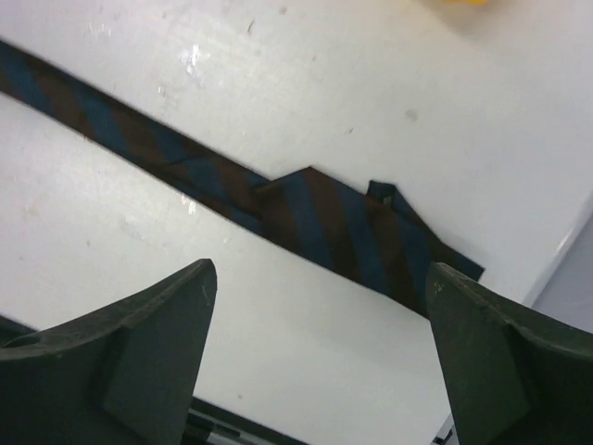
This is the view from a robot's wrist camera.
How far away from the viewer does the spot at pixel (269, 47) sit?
32.0 centimetres

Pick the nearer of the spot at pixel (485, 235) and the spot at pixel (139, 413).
The spot at pixel (139, 413)

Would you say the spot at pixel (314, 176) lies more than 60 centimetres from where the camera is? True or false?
False

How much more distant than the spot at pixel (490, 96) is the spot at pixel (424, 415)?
6.1 centimetres

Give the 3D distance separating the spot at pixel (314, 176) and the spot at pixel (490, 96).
16.2 centimetres

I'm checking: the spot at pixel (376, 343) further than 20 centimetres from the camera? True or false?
True

